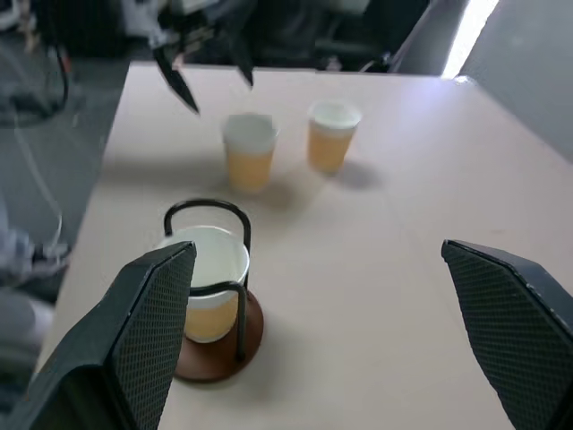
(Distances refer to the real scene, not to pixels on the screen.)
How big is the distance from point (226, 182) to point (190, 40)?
6.84 inches

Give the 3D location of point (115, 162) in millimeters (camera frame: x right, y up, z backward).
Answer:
(-228, 71, -480)

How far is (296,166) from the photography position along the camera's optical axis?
0.515 meters

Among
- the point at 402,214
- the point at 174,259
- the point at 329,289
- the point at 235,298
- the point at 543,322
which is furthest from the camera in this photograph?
the point at 402,214

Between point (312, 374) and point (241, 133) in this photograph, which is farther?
point (241, 133)

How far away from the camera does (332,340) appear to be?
1.071ft

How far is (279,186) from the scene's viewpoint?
0.479 m

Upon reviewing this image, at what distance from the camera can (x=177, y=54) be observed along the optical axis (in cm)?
38.9

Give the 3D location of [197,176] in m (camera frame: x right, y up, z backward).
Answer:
(-0.113, 0.051, -0.474)

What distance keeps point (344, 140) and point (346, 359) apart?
0.927ft

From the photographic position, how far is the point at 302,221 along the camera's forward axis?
437 millimetres

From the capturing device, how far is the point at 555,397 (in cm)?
6.4

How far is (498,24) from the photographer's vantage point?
2.864 feet

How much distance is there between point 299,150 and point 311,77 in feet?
0.883

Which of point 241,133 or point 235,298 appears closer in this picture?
point 235,298

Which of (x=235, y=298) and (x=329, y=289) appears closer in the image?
(x=235, y=298)

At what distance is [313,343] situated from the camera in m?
0.323

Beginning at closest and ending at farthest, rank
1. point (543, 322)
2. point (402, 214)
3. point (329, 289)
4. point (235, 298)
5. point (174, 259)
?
point (543, 322) < point (174, 259) < point (235, 298) < point (329, 289) < point (402, 214)

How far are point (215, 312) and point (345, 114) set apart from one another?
340 mm

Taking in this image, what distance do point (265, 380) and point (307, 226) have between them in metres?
0.190

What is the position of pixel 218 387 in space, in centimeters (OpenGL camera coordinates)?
(-5.2, -14.2, -28.9)

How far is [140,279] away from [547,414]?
0.082 metres

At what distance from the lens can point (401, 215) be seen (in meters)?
0.461
